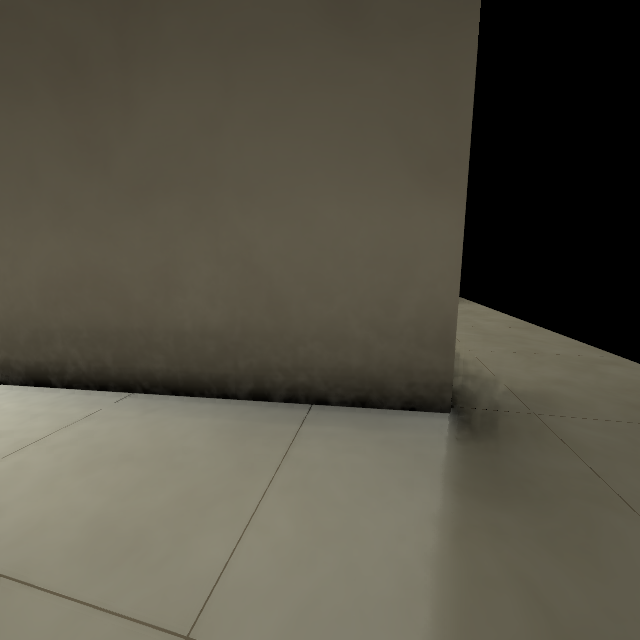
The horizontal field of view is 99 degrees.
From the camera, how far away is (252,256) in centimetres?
72.6

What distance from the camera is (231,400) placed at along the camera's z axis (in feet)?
2.654

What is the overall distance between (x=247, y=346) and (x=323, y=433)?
0.318m

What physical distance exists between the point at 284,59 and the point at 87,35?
52.6 centimetres

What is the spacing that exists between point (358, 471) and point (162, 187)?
839 millimetres

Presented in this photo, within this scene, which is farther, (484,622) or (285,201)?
(285,201)

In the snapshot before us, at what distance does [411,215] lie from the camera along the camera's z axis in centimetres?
64.5

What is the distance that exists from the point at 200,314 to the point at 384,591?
70.7cm

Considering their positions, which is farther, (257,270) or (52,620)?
(257,270)

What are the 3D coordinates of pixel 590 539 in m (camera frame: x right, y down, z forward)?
(0.377, 0.306, 0.380)

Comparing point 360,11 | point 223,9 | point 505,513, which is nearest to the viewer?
point 505,513

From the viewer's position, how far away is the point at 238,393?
2.649ft

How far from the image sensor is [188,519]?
0.421 meters

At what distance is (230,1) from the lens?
2.054ft

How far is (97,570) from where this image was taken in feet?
1.151

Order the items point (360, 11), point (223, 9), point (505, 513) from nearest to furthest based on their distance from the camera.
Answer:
point (505, 513) < point (360, 11) < point (223, 9)

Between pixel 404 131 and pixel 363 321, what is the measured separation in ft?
1.466

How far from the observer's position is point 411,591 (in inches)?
12.69

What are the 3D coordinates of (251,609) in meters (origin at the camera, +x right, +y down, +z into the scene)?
(-0.077, 0.327, 0.308)

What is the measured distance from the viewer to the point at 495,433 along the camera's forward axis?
0.626 metres

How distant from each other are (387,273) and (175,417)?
66.5 centimetres

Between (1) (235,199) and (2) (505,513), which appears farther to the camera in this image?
(1) (235,199)

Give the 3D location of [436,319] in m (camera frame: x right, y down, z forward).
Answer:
(0.290, -0.001, 0.678)
